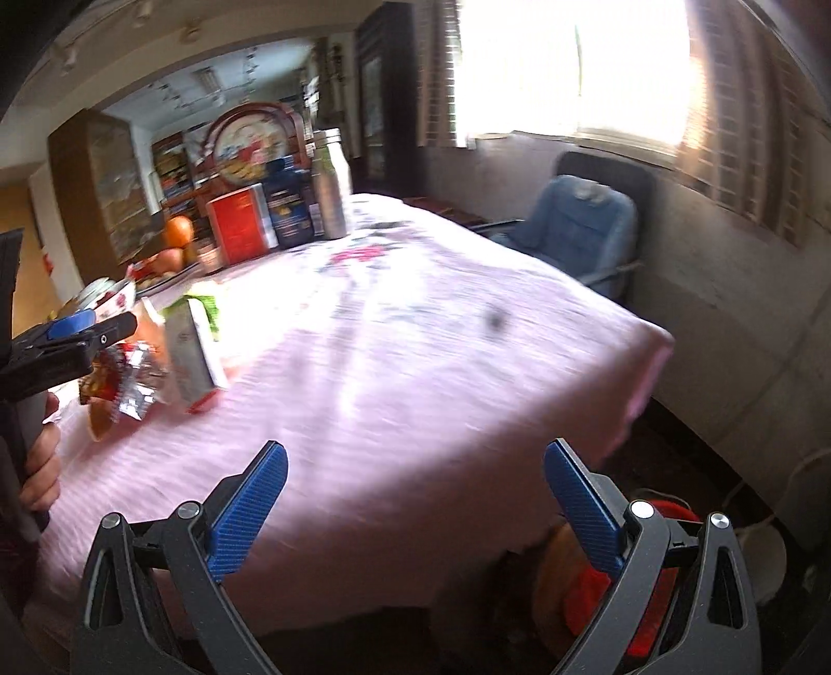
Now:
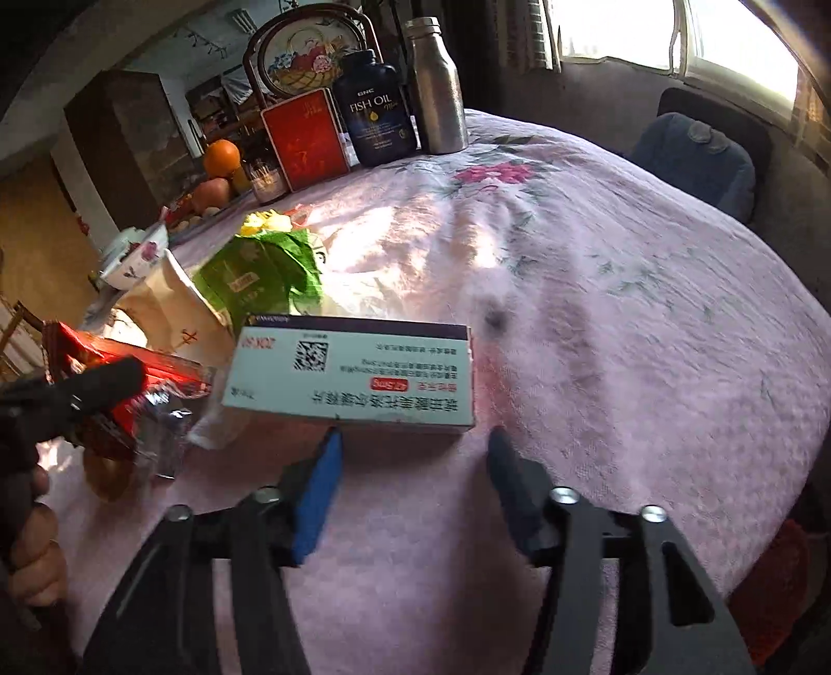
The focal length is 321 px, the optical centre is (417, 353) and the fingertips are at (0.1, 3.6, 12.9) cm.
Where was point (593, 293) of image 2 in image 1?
[368, 323]
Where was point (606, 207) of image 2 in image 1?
[417, 271]
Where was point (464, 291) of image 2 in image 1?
[295, 328]
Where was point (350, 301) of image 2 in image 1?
[233, 334]
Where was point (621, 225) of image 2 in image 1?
[422, 280]
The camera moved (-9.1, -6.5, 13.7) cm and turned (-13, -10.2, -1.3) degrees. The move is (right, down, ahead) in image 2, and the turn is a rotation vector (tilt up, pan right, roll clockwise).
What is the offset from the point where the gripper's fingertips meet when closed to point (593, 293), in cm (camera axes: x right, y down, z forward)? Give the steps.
Match in image 1: (368, 323)
Lens distortion: too large to triangulate
Depth by eye ≈ 15.9 cm
Right of the camera ≈ 9.9 cm
Down from the camera ≈ -3.4 cm
Offset = (right, down, depth) - fingertips = (9.9, -3.4, 15.9) - (0.1, 3.6, 12.9) = (9.8, -7.0, 3.0) cm
Between the fingers? no
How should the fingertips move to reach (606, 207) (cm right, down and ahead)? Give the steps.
Match in image 1: (417, 271)
Lens distortion: too large to triangulate
Depth by eye ≈ 21.8 cm
Right of the camera ≈ 16.1 cm
Down from the camera ≈ -12.5 cm
Offset = (right, down, depth) - fingertips = (16.1, -12.5, 21.8) - (0.1, 3.6, 12.9) = (16.0, -16.1, 8.9) cm
Between the fingers? no
